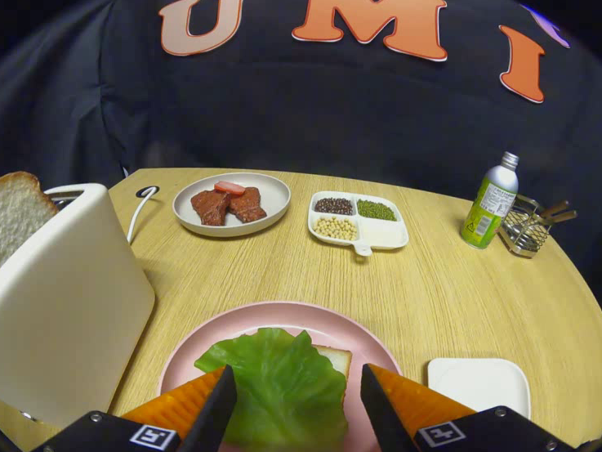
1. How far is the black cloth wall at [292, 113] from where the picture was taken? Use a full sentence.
In this image, the depth of the black cloth wall at [292, 113] is roughly 62.8 cm.
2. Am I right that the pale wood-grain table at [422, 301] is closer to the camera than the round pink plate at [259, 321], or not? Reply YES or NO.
NO
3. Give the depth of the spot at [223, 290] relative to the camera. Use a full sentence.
The estimated depth of the spot at [223, 290] from the camera is 29.4 cm.
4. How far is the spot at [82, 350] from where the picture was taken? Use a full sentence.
Relative to the camera, the spot at [82, 350] sits at a depth of 12.9 cm.
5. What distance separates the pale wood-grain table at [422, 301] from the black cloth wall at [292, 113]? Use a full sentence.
The actual distance between the pale wood-grain table at [422, 301] and the black cloth wall at [292, 113] is close to 57.5 cm.
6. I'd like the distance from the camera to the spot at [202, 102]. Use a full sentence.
The z-distance from the camera to the spot at [202, 102] is 65.2 cm.
